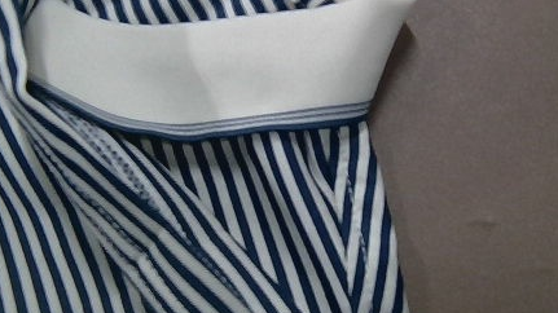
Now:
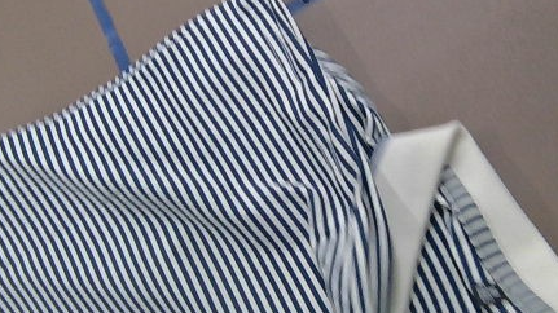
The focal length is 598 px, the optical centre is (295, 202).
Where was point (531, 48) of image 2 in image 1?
out of view
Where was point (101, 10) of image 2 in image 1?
out of view
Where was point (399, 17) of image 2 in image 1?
out of view
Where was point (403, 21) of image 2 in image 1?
out of view
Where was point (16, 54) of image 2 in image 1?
out of view
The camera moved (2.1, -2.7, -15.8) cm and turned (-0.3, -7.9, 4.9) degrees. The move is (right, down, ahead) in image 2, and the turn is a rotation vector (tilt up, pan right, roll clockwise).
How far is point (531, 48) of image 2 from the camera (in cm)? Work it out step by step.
Match in image 1: out of view, so can't triangulate
Depth: about 32.1 cm
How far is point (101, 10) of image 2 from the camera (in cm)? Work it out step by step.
Match in image 1: out of view, so can't triangulate
Depth: about 42.2 cm
